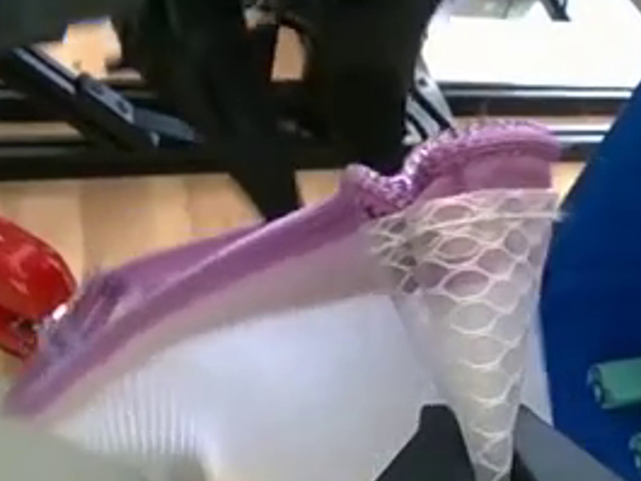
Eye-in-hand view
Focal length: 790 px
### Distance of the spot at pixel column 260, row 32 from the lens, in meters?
0.248 m

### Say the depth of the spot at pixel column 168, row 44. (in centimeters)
24.7 cm

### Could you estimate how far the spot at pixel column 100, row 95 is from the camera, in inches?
18.7 in

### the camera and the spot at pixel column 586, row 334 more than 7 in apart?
yes

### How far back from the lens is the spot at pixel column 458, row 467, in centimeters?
8.0 cm

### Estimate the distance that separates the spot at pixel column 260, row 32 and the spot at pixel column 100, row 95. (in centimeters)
25.2 cm

